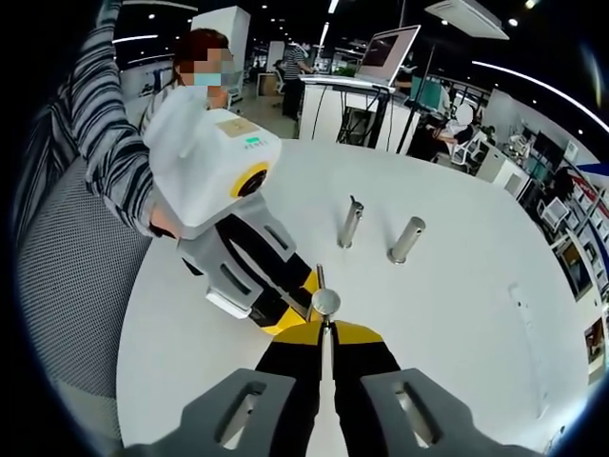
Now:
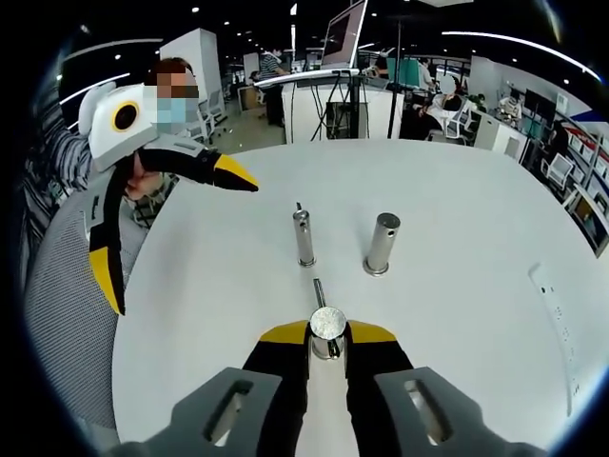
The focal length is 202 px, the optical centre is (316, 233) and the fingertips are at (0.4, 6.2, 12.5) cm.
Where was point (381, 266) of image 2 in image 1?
[401, 257]
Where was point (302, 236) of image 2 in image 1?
[351, 222]
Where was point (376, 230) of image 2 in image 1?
[407, 228]
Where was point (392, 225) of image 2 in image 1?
[420, 226]
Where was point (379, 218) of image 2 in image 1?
[411, 219]
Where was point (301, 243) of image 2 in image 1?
[348, 227]
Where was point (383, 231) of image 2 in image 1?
[413, 229]
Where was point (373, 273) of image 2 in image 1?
[395, 262]
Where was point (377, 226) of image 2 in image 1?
[409, 224]
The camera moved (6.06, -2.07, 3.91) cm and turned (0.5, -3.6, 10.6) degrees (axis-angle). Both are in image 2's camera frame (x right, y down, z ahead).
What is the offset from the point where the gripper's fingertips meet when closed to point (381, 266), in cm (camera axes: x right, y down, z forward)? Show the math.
In image 1: (401, 257)
Lens distortion: too large to triangulate
Depth ≈ 18.4 cm
Right of the camera ≈ 6.1 cm
Down from the camera ≈ 3.1 cm
Offset = (right, down, depth) - fingertips = (6.1, 3.1, 18.4) - (0.4, 6.2, 12.5) = (5.7, -3.1, 5.9) cm
Between the fingers? no
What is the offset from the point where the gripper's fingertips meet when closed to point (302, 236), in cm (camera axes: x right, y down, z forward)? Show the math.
In image 1: (351, 222)
Lens distortion: small
Without the rotation = (351, 222) rotated by (-0.5, 3.6, -10.6) degrees = (362, 216)
Parallax in x = 362 - 302 = 60 px
Pixels from centre = 362 - 316 = 46 px
Depth = (focal length * move right - pixels from centre * move ahead) / parallax = (202 * 6.06 - 46 * 3.91) / 60 = (1224.12 - 179.86) / 60 = 1044.26 / 60 = 17.4 cm
Right of the camera = (x - centre x) * depth / focal length = (302 - 316) * 17.4 / 202 = -1.2 cm
Down from the camera = (y - centre y) * depth / focal length = (236 - 233) * 17.4 / 202 = 0.3 cm
Offset = (right, down, depth) - fingertips = (-1.2, 0.3, 17.4) - (0.4, 6.2, 12.5) = (-1.6, -5.9, 4.9) cm
Between the fingers? no
